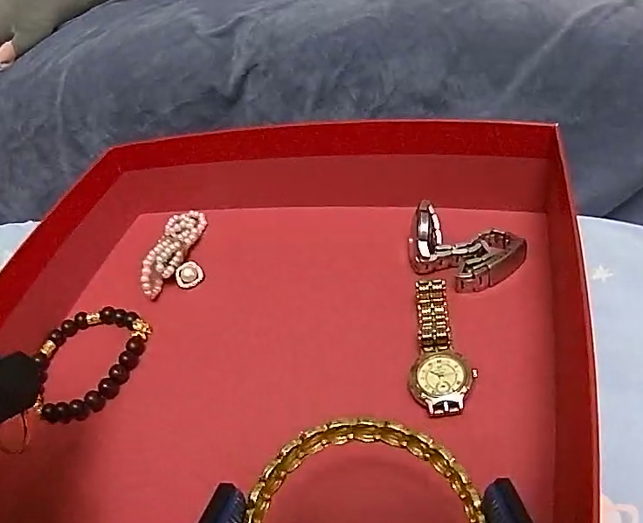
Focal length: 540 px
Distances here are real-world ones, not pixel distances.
Next, the distance between the spot at pixel (362, 498) and the spot at pixel (519, 275).
=> The distance is about 11.7 cm.
Compare the spot at pixel (491, 410) with the spot at pixel (440, 235): which one is closer to the camera?
=> That's the spot at pixel (491, 410).
Determine whether the spot at pixel (613, 424) or the spot at pixel (574, 470) is closer to the camera.
=> The spot at pixel (574, 470).
How much distance separates the camera from the spot at pixel (519, 275)?
=> The spot at pixel (519, 275) sits about 21.8 cm away.
What is the distance between the camera and the spot at pixel (362, 498)?
=> I'd estimate 15.8 cm.
How far is the spot at pixel (371, 322) from where the picture was taken?
=> 21.6 cm.
how far is it the spot at pixel (491, 410) to the spot at pixel (613, 424)
=> About 4.4 cm apart.
